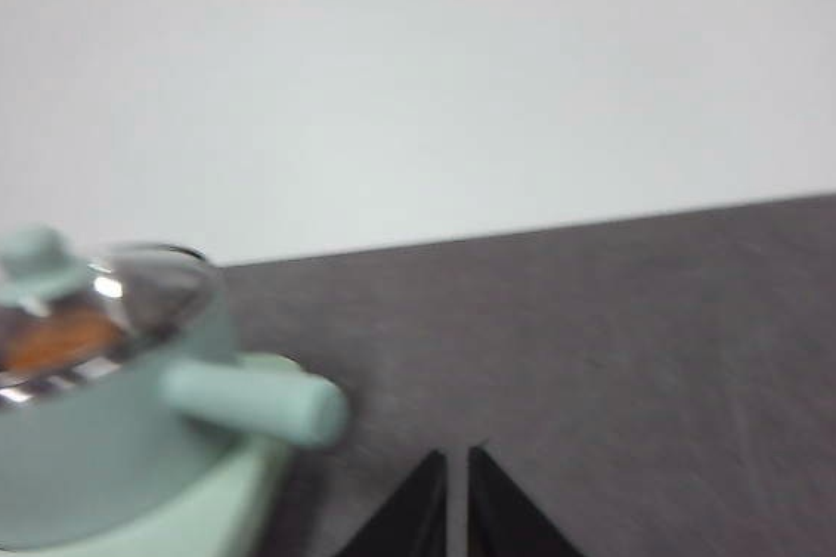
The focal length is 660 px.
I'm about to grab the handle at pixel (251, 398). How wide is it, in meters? 0.029 meters
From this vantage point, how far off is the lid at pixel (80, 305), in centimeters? 33.3 centimeters
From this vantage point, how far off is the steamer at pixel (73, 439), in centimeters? 29.4 centimeters
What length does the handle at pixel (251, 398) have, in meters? 0.090 meters
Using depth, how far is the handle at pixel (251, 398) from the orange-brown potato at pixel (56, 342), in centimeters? 11.2 centimeters
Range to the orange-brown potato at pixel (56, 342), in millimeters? 326 millimeters
